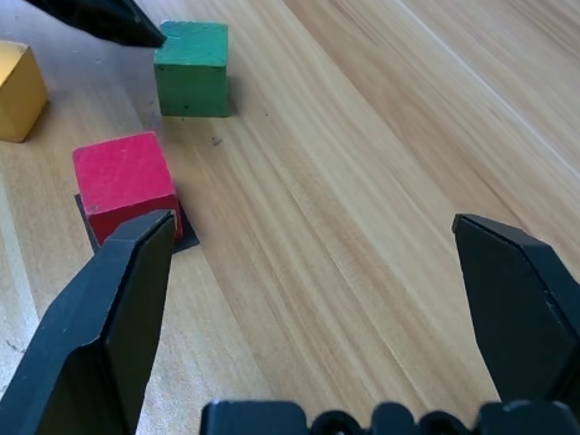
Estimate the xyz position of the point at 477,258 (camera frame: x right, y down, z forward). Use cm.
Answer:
(4.4, 1.0, 11.8)

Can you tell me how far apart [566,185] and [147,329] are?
0.900ft

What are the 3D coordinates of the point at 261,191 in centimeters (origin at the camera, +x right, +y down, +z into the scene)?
(-1.6, -1.4, 26.9)

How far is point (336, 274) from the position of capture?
9.67 inches

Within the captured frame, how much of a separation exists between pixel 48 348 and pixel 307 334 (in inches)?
6.32

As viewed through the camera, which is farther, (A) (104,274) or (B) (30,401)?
(A) (104,274)

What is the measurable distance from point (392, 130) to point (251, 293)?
0.14m

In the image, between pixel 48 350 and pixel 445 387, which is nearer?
pixel 48 350

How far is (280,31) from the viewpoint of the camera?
13.63 inches

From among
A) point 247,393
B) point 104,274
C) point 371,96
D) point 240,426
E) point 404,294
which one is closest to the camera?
point 240,426

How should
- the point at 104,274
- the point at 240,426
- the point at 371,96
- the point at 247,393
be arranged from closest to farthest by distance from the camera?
the point at 240,426 < the point at 104,274 < the point at 247,393 < the point at 371,96

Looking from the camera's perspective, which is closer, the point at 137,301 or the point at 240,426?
the point at 240,426

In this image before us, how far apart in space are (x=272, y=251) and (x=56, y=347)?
0.573 ft

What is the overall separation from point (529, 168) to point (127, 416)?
278mm

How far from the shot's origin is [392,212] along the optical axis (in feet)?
0.88

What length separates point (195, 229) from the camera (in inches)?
9.88

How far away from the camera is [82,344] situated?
0.08 m

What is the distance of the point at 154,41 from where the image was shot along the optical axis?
0.23 meters

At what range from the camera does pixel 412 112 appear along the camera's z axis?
314 mm

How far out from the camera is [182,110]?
289 millimetres

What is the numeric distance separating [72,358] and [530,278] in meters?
0.08

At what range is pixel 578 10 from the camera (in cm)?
40.0

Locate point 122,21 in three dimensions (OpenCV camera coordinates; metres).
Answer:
(-0.074, -0.087, 0.213)
